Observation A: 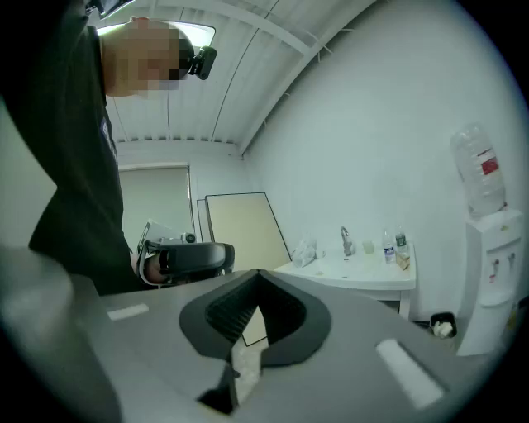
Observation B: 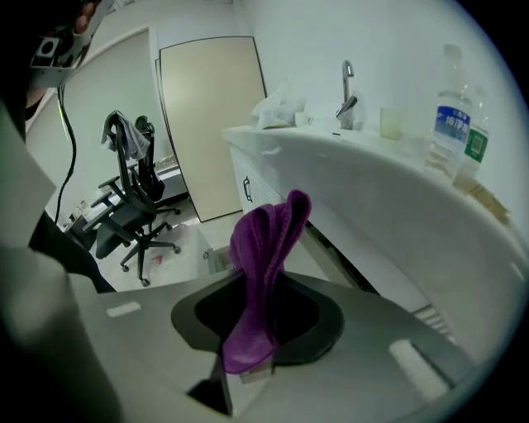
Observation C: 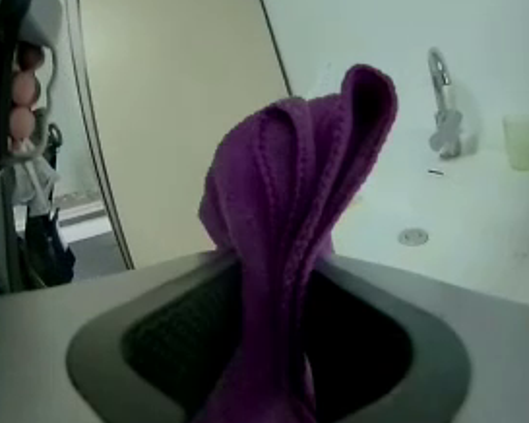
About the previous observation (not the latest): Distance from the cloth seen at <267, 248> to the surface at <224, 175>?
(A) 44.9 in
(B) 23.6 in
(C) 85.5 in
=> (A) 44.9 in
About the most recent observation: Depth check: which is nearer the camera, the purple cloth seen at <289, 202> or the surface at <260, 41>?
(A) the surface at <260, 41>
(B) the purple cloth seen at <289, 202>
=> (B) the purple cloth seen at <289, 202>
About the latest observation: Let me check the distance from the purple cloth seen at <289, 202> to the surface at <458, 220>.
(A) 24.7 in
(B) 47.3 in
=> (A) 24.7 in
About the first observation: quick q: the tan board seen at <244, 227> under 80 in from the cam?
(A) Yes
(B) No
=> (A) Yes
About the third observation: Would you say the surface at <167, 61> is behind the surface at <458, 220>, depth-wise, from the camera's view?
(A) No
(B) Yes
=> (B) Yes
